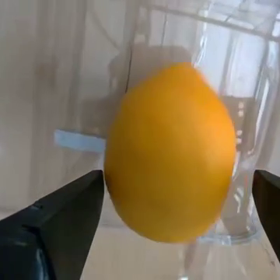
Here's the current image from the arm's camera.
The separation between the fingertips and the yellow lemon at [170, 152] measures two centimetres.
